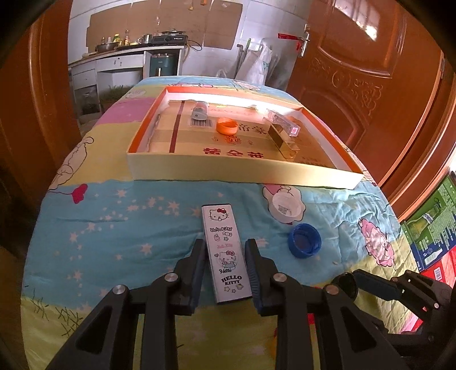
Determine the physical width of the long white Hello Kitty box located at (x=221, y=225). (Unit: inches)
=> About 0.9 inches
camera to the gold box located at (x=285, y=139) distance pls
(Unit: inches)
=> About 8.7 inches
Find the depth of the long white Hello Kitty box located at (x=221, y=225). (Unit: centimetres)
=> About 13.1 centimetres
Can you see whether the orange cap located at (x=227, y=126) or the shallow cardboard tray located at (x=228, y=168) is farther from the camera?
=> The orange cap
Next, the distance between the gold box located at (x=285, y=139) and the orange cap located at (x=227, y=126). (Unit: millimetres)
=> About 84 millimetres
